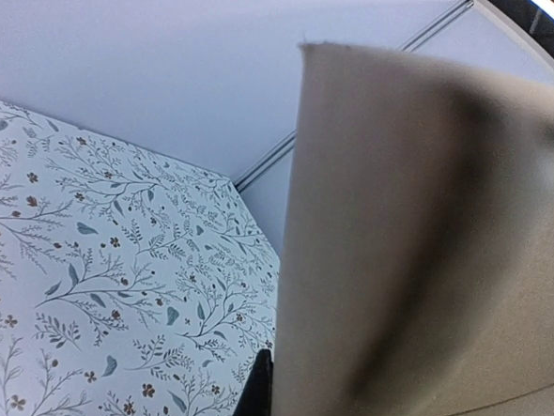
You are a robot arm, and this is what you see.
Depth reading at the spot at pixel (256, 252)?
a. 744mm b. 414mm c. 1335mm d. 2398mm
a
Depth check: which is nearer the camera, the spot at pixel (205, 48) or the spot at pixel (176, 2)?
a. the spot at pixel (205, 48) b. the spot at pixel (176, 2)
b
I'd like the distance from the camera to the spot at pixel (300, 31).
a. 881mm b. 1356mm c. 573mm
c
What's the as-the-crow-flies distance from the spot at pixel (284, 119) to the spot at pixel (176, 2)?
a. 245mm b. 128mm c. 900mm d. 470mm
d
